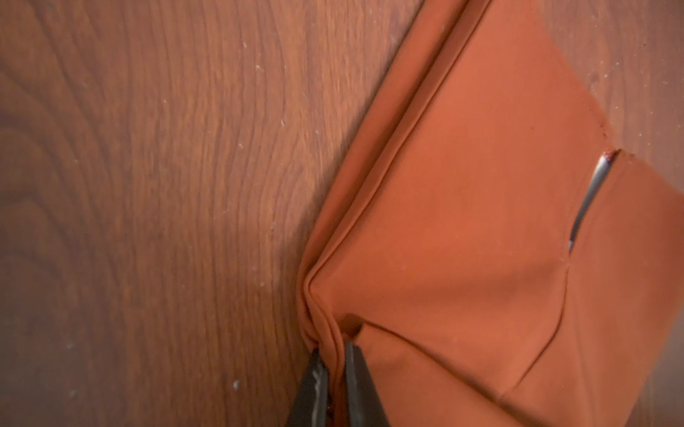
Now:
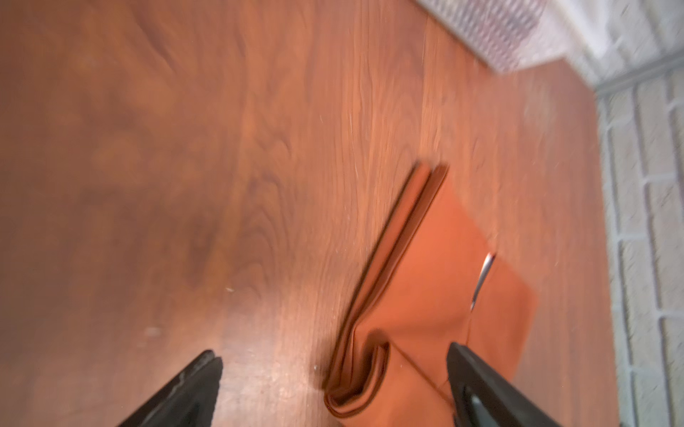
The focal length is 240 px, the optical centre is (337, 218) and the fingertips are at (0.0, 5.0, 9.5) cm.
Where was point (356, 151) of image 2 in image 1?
out of view
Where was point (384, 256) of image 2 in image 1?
[374, 143]
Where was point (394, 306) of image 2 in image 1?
[400, 242]
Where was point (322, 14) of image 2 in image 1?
out of view
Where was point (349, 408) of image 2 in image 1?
out of view
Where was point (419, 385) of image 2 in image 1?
[452, 399]
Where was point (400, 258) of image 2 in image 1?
[408, 139]
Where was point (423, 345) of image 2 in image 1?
[464, 322]
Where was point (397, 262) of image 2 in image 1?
[401, 147]
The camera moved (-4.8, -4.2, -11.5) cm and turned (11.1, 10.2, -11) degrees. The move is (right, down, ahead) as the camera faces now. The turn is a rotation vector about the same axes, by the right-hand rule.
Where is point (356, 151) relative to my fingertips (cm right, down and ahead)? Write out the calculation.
In image 1: out of view, so can't triangulate
Depth by eye ≈ 22.2 cm
Right of the camera ≈ 1.7 cm
Down from the camera ≈ -5.9 cm
Offset = (right, down, depth) − fingertips = (1.7, -5.9, 22.2) − (0.0, 5.0, 9.5) = (1.7, -10.9, 12.7) cm
Between the fingers? no
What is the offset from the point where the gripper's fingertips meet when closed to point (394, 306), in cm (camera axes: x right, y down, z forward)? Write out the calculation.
In image 1: (400, 242)
Lens distortion: small
Corrected for the turn = (400, 242) rotated by (-11.1, -10.2, 11) degrees = (347, 297)
Shift in x = 347 − 394 = -47 px
Pixels from centre = 347 − 337 = 10 px
Depth = (focal length × move right − pixels from centre × move ahead) / shift = (240 × (-4.8) − 10 × (-11.5)) / (-47) = (-1152 − (-115)) / (-47) = -1037 / (-47) = 22.1 cm
Right of the camera ≈ 5.3 cm
Down from the camera ≈ 7.6 cm
Offset = (right, down, depth) − fingertips = (5.3, 7.6, 22.1) − (0.0, 5.0, 9.5) = (5.3, 2.6, 12.6) cm
Between the fingers? no
